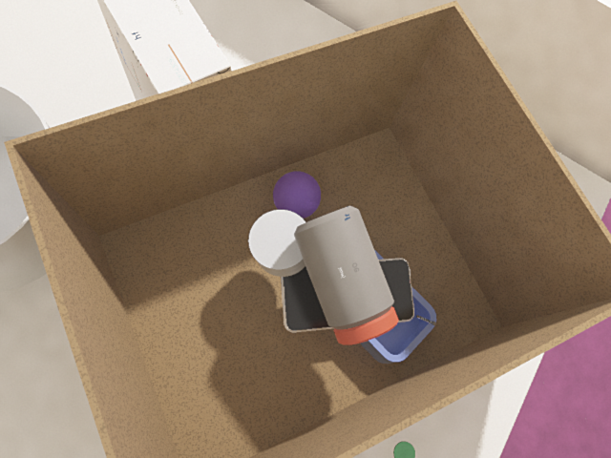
### Report the depth value at the ball located at column 297, row 194.
54.0 cm

### Could you check which is nearer to the camera, the surface at column 587, row 35 or the surface at column 509, row 150?
The surface at column 509, row 150

### What's the range from the camera to the cylinder located at column 277, row 242?
48.3 cm

### What's the depth of the jar located at column 347, row 276 in this frame?
42.2 cm

### From the camera, how far is the surface at column 175, row 46?
41.6 cm

### depth of the surface at column 291, row 1
69.9 cm

### What's the distance from my viewpoint to the surface at column 244, row 128?
47.7 cm

### Which is further off, the surface at column 410, row 285 or the surface at column 528, row 138?
The surface at column 410, row 285

